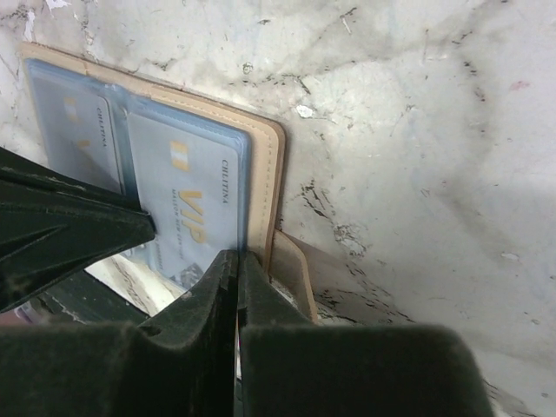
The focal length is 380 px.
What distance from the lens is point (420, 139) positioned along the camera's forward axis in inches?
3.81

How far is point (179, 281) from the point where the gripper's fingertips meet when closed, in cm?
5.2

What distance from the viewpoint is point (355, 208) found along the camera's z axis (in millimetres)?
116

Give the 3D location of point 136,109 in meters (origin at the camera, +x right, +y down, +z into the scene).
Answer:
(-0.056, -0.039, 0.145)

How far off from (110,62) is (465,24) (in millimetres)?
132

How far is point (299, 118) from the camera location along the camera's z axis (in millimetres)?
114

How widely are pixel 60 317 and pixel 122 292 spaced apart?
157 millimetres

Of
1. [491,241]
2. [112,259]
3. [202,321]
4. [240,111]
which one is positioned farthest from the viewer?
[112,259]

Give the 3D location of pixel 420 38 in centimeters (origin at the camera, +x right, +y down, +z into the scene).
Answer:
(3.2, -3.9, 8.7)

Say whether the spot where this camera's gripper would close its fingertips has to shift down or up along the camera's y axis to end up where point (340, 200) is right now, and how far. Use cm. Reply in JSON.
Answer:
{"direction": "up", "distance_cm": 2.2}

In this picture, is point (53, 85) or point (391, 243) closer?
point (391, 243)

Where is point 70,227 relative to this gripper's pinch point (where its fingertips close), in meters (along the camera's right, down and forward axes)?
(-0.070, -0.012, 0.001)

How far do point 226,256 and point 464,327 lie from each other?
77 mm

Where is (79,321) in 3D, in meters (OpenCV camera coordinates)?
(-0.173, 0.098, 0.316)

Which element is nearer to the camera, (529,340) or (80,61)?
(529,340)

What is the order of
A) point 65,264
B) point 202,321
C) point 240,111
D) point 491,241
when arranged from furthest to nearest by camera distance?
point 65,264, point 240,111, point 491,241, point 202,321

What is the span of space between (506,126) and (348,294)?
72 millimetres

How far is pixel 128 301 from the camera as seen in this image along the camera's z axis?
245mm

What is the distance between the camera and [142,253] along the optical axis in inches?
7.71

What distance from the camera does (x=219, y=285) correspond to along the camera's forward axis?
0.335 ft

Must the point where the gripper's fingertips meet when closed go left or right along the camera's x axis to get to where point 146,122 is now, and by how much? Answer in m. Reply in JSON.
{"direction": "left", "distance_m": 0.036}

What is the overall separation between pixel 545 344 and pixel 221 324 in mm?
85

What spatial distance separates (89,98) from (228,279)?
108 mm

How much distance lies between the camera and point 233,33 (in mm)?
114

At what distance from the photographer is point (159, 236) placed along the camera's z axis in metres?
0.174

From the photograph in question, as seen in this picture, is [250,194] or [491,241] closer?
[491,241]

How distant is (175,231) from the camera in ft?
0.539
